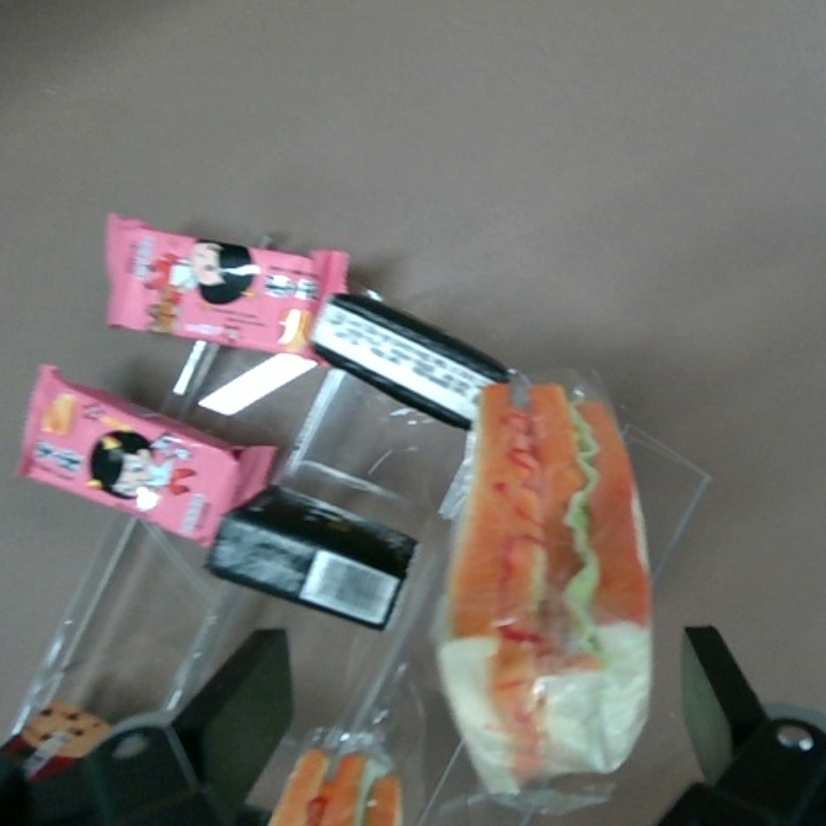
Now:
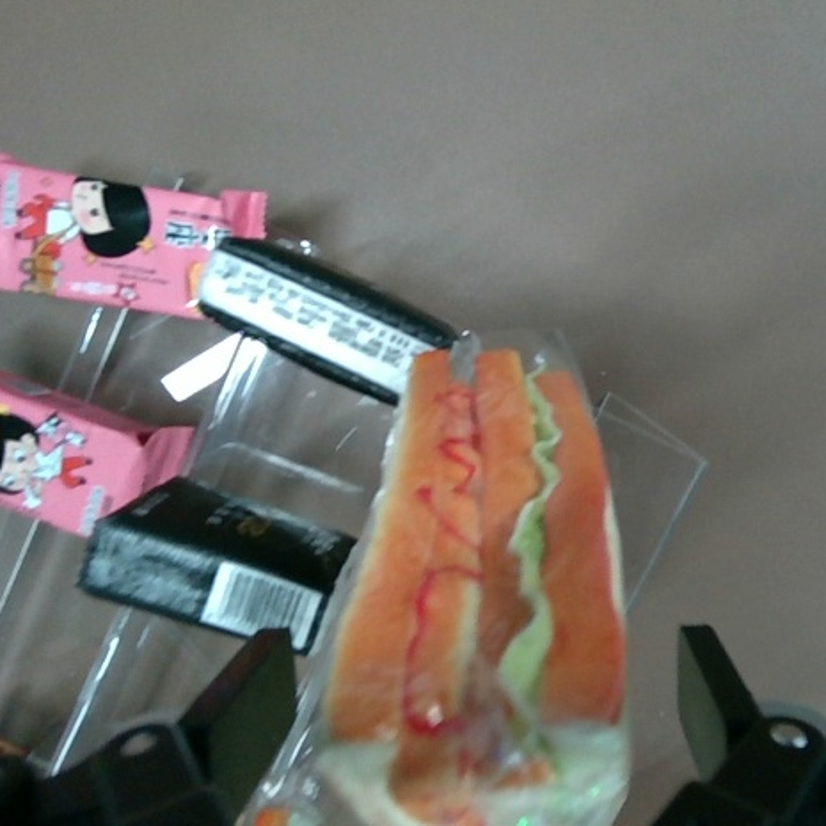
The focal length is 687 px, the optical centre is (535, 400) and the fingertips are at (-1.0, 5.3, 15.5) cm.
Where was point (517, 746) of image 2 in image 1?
[576, 649]
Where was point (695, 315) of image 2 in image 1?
[705, 354]
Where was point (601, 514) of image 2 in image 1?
[630, 503]
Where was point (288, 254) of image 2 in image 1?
[381, 307]
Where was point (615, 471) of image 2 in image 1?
[638, 478]
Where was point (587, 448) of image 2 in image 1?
[618, 457]
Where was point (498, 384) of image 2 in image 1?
[548, 410]
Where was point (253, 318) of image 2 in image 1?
[354, 356]
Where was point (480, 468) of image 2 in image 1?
[538, 469]
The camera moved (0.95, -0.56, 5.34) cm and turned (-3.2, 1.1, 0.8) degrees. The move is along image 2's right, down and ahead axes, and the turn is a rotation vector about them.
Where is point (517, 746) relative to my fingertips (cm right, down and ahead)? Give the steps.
Same point in image 1: (576, 649)
Lens distortion: small
With the camera's turn undone = (576, 649) rotated by (3.2, -1.1, -0.8) degrees = (565, 606)
Parallax in y = 606 − 746 = -140 px
Pixels from centre = 606 − 400 = 206 px
Depth = (focal length × move down − pixels from centre × move ahead) ÷ parallax = (687 × (-0.56) − 206 × 5.34) ÷ (-140) = (-384.72 − 1100.04) ÷ (-140) = -1484.76 ÷ (-140) = 10.6 cm
Right of the camera = (x − centre x) × depth ÷ focal length = (517 − 535) × 10.6 ÷ 687 = -0.3 cm
Down from the camera = (y − centre y) × depth ÷ focal length = (746 − 400) × 10.6 ÷ 687 = 5.3 cm
From the fingertips = (right, down, depth) − fingertips = (-0.3, 5.3, 10.6) − (-1.0, 5.3, 15.5) = (0.7, 0.0, -4.9) cm
Would the fingertips close on that exact spot? maybe
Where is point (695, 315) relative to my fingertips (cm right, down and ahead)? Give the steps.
Same point in image 1: (705, 354)
Lens distortion: small
With the camera's turn undone = (705, 354) rotated by (3.2, -1.1, -0.8) degrees = (691, 313)
Parallax in x = 691 − 695 = -4 px, too small to triangulate
Depth by eye ≈ 35.3 cm
Right of the camera = (x − centre x) × depth ÷ focal length = (695 − 535) × 35.3 ÷ 687 = 8.2 cm
Down from the camera = (y − centre y) × depth ÷ focal length = (315 − 400) × 35.3 ÷ 687 = -4.4 cm
From the fingertips = (right, down, depth) − fingertips = (8.2, -4.4, 35.3) − (-1.0, 5.3, 15.5) = (9.2, -9.7, 19.8) cm
Would the fingertips close on that exact spot? no
